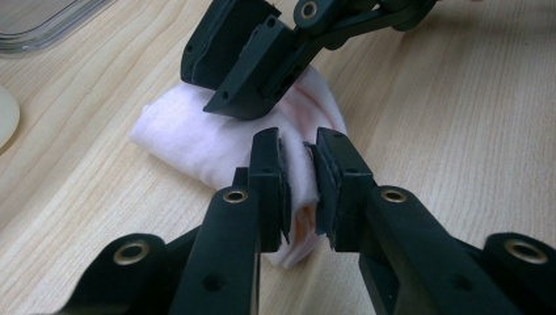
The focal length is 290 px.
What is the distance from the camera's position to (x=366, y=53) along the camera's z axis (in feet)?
0.540

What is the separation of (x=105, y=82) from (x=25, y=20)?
0.096 metres

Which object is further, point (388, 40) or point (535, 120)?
point (388, 40)

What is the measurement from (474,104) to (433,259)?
126mm

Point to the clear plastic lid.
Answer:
[45,25]

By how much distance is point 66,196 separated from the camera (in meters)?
0.129

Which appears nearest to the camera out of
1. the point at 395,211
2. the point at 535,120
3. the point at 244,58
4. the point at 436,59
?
the point at 395,211

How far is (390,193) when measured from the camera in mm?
67

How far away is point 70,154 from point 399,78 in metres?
0.175

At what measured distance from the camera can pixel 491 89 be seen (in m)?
0.147

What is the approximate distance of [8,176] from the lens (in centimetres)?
13.6

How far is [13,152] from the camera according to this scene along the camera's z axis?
0.466 feet

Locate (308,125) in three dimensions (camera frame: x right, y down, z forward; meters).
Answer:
(0.011, -0.012, 0.106)

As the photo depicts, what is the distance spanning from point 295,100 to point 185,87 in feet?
0.145

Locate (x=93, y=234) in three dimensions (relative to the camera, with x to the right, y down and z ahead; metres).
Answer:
(-0.078, 0.032, 0.120)

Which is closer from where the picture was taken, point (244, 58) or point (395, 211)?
point (395, 211)

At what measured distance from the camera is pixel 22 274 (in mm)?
113

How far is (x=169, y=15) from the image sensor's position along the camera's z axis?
0.192m
